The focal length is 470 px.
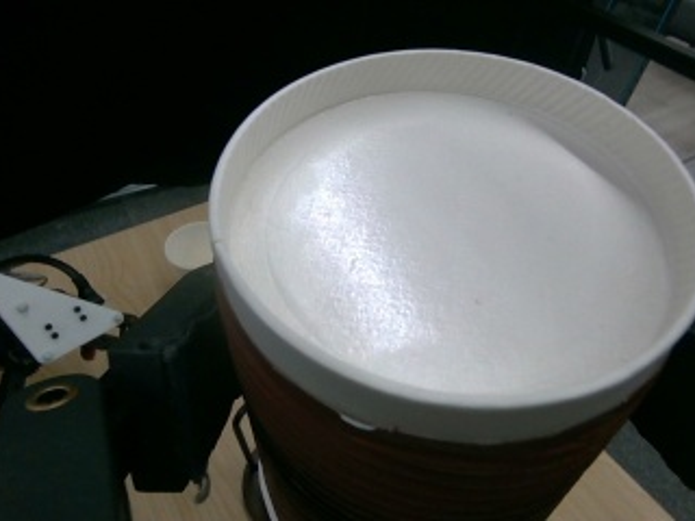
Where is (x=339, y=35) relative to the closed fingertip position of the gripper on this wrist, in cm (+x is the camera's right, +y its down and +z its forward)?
(-3.4, -56.7, 106.6)

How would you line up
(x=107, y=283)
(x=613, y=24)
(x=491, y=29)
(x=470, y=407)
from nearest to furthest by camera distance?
1. (x=470, y=407)
2. (x=107, y=283)
3. (x=613, y=24)
4. (x=491, y=29)

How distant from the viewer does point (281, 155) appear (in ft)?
0.276

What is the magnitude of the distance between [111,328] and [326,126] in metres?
0.338

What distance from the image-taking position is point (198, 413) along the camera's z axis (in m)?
0.076

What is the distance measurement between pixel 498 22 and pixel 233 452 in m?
1.181

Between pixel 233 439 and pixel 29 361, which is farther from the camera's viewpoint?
pixel 233 439

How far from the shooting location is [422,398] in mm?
49

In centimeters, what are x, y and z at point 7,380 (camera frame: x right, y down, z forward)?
(-24.6, 8.8, 36.0)

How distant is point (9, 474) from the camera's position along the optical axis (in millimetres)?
55

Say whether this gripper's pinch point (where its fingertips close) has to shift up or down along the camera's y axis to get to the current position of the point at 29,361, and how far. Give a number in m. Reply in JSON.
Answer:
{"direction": "down", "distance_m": 0.066}

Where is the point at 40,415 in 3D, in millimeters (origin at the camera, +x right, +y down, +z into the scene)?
(-39, 20, 63)

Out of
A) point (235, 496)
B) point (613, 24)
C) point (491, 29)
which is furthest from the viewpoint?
point (491, 29)

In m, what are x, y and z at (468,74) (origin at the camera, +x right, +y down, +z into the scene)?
(0.024, -0.037, 0.092)

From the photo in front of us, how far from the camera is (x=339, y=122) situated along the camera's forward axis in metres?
0.089

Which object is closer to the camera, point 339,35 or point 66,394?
point 66,394

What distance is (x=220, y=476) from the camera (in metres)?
0.477

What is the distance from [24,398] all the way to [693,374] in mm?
97

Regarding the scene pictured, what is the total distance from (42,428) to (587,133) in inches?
3.83

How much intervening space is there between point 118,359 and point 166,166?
138.7cm

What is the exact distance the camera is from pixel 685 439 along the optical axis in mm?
71

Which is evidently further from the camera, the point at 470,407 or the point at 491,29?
the point at 491,29

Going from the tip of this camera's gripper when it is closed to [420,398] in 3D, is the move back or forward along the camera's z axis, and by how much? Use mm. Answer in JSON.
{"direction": "back", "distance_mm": 63}

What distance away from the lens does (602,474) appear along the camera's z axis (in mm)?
488

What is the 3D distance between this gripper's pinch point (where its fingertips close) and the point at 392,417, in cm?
6.2

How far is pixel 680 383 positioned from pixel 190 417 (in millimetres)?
77

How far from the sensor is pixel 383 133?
88mm
